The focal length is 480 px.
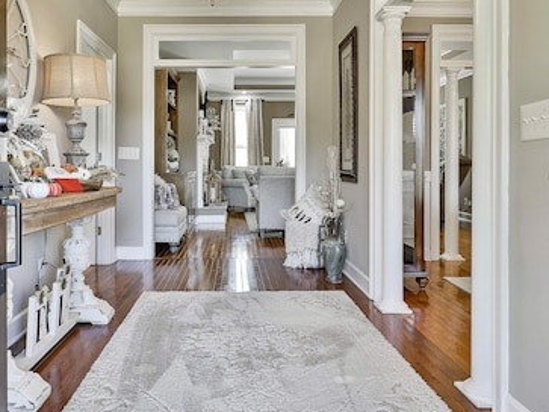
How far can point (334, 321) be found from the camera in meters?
3.12

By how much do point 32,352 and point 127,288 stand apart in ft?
5.03

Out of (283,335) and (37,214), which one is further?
(283,335)

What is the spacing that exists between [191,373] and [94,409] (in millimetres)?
489

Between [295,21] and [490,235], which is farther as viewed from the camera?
[295,21]

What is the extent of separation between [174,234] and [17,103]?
11.1 ft

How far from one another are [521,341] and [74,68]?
8.91 ft

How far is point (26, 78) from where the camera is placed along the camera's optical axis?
2772 millimetres

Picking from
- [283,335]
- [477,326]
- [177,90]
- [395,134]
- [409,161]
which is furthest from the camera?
[177,90]

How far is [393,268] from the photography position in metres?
3.43

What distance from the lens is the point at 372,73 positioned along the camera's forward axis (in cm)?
352

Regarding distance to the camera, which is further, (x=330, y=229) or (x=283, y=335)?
(x=330, y=229)

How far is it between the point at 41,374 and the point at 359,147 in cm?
282

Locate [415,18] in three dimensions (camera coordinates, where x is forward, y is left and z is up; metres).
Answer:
(4.60, -1.34, 1.80)

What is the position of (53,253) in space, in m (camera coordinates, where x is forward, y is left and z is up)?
(3.20, 1.52, -0.33)

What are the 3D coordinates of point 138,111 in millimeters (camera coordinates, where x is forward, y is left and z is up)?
(4951, 1464, 1016)

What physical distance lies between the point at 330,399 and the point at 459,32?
3.82 m

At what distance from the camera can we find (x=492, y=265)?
2116 mm

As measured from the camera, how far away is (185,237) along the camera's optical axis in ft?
22.2

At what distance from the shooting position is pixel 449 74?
18.7ft

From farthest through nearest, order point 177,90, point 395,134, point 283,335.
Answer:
point 177,90 → point 395,134 → point 283,335

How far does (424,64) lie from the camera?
4.14 m

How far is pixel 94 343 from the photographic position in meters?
2.68
